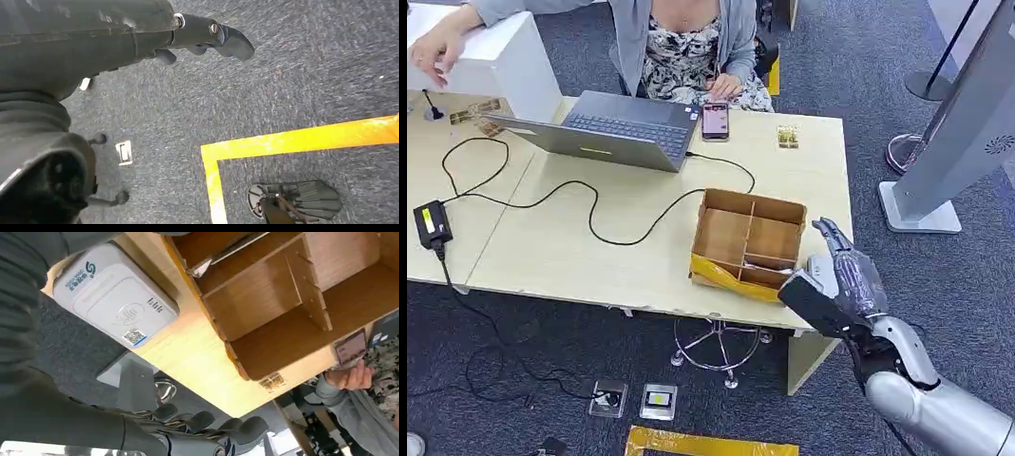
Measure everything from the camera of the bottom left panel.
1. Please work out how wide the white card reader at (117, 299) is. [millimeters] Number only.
84
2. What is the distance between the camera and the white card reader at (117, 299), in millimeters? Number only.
262
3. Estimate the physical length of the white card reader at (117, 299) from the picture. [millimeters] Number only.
121
